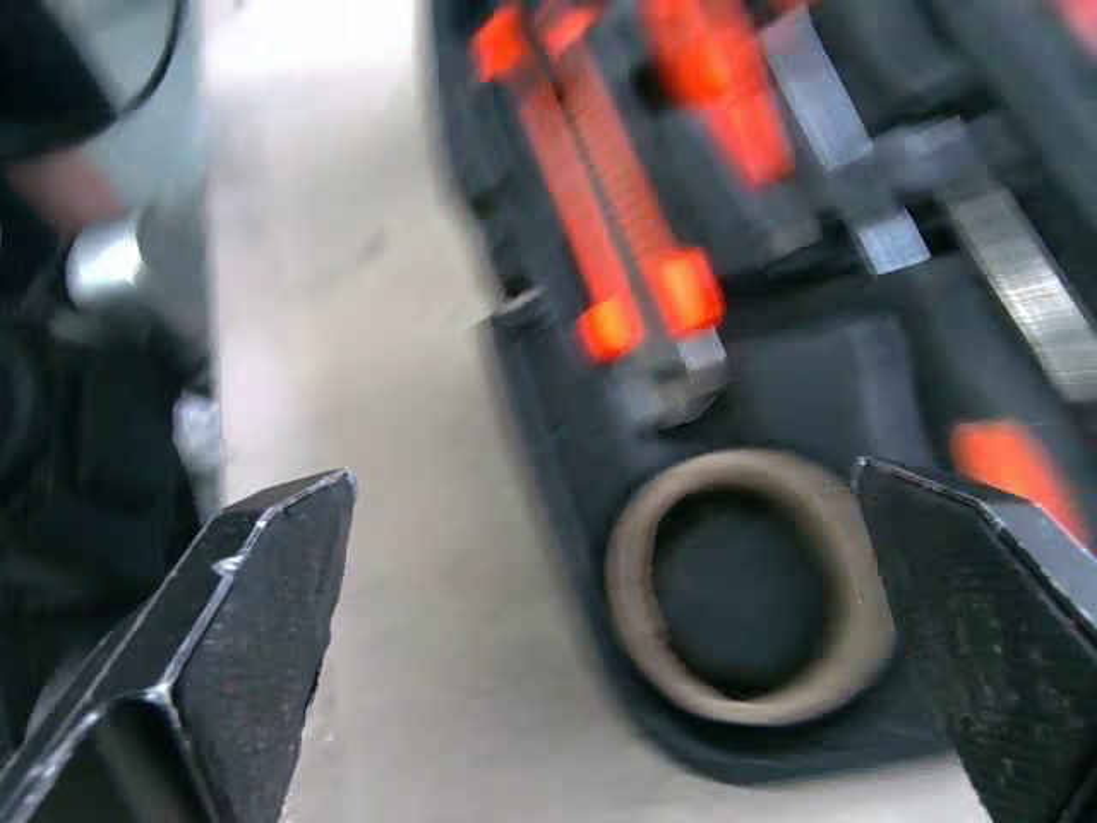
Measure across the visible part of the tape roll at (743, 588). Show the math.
True size: about 5.3 cm
Opposite edges: (706, 454), (781, 725)
Size in the image = sqrt((781 - 706)^2 + (725 - 454)^2) = 281 px
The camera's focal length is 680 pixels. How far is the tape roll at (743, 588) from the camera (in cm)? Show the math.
Distance = focal length * true size / size in the image = 680 * 5.3 / 281 = 12.8 cm
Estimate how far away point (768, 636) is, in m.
0.13
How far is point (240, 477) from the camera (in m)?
0.18
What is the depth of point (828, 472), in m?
0.14
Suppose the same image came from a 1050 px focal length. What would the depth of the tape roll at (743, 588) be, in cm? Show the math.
Distance = focal length * true size / size in the image = 1050 * 5.3 / 281 = 19.8 cm
